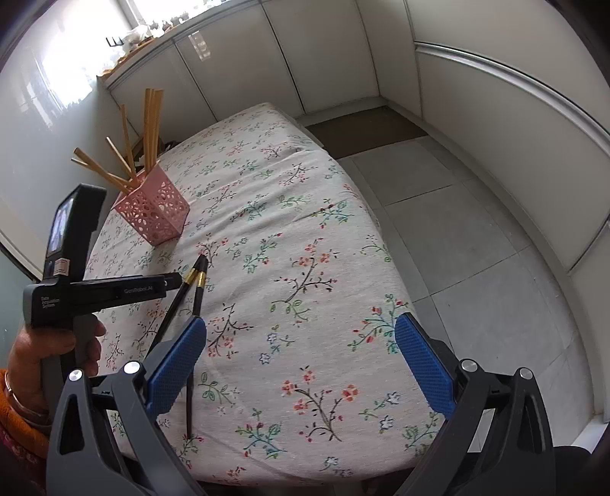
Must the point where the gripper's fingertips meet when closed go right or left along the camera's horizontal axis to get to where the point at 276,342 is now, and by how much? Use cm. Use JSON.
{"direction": "left", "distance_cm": 2.1}

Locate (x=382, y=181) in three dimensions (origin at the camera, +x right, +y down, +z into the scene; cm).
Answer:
(26.0, -22.5, 69.3)

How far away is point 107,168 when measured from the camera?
2.129 feet

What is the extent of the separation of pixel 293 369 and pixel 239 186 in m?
0.269

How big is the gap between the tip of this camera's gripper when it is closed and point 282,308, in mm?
67

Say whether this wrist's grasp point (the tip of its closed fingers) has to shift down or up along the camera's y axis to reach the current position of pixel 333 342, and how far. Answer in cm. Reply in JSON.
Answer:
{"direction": "down", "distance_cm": 2.9}

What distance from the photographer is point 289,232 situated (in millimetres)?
242

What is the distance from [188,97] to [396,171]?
0.932 metres

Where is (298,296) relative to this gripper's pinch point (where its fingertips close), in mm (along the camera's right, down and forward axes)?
(-3, 0, 66)

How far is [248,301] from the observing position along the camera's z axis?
20.8 centimetres

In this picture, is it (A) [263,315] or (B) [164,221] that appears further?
(B) [164,221]

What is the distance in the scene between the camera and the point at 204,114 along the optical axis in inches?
34.86

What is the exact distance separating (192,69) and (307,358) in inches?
44.18

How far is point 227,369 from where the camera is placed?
17.3 centimetres

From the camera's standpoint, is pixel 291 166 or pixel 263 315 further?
pixel 291 166

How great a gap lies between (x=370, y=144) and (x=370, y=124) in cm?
18.9

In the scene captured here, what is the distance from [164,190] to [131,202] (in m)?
0.056

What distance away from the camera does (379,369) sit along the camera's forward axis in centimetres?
13.9

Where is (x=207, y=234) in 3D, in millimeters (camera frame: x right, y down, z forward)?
(-122, -24, 291)

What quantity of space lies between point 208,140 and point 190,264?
1.369 ft

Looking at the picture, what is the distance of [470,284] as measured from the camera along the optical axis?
1.394 ft

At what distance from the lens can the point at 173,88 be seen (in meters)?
0.740

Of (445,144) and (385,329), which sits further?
(445,144)

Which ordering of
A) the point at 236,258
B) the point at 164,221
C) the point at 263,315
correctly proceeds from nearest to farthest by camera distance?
the point at 263,315
the point at 236,258
the point at 164,221

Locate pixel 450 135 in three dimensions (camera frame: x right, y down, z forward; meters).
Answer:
(0.492, -0.387, 0.591)

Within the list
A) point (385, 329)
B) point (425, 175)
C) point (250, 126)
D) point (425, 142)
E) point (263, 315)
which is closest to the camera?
point (385, 329)

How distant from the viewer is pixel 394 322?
0.155 m
